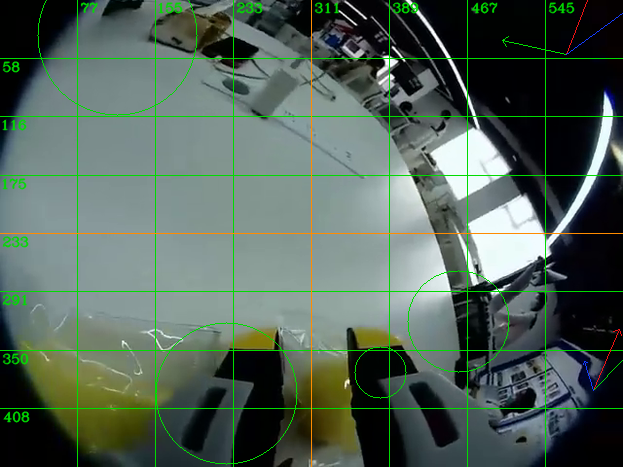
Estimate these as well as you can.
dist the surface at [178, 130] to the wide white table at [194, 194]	7 centimetres
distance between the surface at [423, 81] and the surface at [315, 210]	703 centimetres
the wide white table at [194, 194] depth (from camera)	12 centimetres
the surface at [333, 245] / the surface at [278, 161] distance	10 centimetres
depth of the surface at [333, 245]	21 centimetres
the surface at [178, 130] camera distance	13 centimetres
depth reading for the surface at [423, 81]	434 centimetres
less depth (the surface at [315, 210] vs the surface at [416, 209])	the surface at [315, 210]
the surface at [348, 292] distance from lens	19 centimetres
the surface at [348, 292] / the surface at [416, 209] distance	47 centimetres
